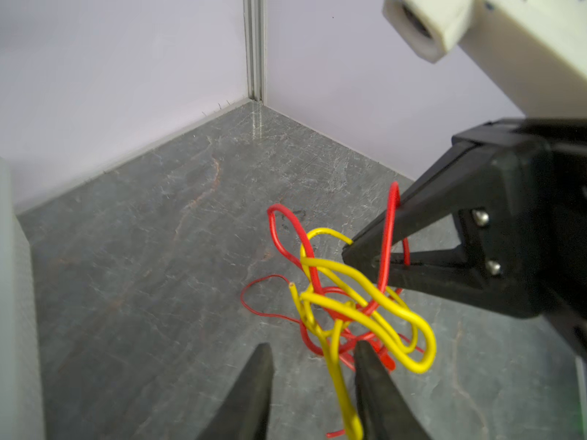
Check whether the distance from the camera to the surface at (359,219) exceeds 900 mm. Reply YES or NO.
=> NO
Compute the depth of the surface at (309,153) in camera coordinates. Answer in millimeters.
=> 508 mm
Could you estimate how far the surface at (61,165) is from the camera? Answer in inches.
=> 16 in
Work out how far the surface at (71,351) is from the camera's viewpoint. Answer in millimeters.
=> 267 mm
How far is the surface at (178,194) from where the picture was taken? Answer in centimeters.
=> 41 cm
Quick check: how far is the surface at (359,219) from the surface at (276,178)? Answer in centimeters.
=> 16 cm
